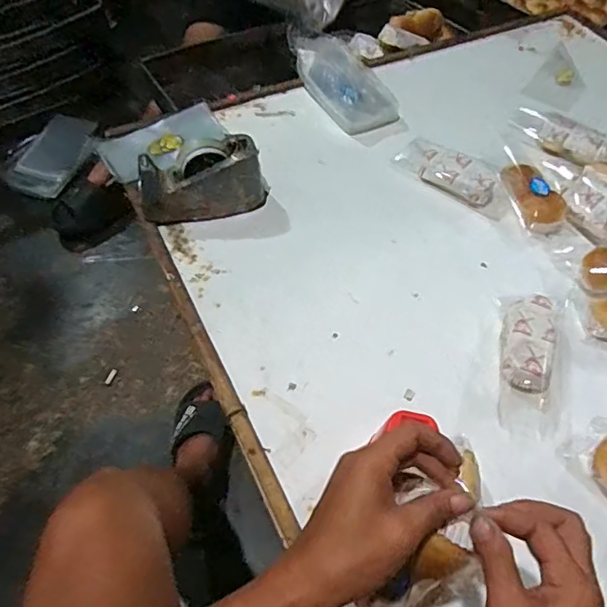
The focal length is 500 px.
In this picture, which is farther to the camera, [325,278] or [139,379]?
[139,379]

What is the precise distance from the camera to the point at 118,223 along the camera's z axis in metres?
1.207

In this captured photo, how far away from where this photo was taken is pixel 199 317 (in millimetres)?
741

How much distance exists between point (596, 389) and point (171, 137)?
0.831 metres

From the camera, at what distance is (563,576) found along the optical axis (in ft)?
0.998

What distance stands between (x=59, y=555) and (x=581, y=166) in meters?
0.984

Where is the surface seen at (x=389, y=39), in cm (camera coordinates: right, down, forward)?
(20.2, -62.4, 117.4)

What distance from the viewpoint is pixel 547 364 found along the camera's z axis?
0.663 meters

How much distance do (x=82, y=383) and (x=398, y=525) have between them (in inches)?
31.81

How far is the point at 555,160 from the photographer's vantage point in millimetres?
939

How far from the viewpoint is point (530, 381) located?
0.645m

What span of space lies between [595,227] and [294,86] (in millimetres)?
663

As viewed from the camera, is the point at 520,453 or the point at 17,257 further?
the point at 17,257

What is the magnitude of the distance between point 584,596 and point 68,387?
0.900 metres

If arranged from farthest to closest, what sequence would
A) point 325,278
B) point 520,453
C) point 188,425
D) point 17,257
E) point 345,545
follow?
point 17,257, point 188,425, point 325,278, point 520,453, point 345,545

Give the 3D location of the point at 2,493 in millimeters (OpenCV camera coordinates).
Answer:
(-522, 330, 852)

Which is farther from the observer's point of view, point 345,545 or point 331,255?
point 331,255

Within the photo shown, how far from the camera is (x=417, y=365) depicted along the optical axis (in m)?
0.701

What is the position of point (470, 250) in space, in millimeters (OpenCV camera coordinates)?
(276, -89, 826)

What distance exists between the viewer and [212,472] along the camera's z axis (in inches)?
33.09

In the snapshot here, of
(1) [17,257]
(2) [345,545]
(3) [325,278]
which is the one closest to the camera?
(2) [345,545]

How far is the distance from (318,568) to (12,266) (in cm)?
107.2

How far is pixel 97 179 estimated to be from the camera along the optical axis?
1.171 metres
